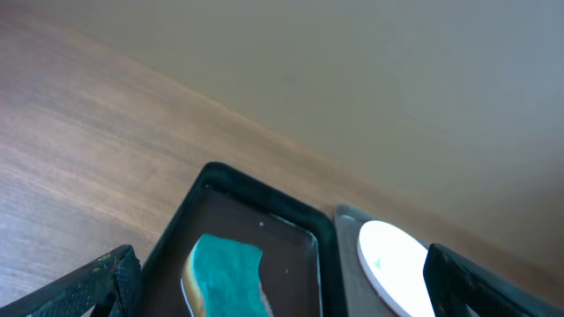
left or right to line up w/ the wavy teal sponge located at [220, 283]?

left

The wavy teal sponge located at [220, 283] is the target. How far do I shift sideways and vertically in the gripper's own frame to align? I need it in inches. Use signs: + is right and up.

[-1.6, -3.2]

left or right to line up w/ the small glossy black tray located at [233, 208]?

left

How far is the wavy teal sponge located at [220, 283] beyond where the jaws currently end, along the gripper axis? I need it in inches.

2.4

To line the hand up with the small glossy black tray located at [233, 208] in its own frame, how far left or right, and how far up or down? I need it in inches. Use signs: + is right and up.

[-2.4, -5.6]

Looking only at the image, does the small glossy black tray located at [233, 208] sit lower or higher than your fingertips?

higher

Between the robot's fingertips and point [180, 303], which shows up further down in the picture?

point [180, 303]

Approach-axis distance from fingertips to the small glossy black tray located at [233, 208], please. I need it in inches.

8.9

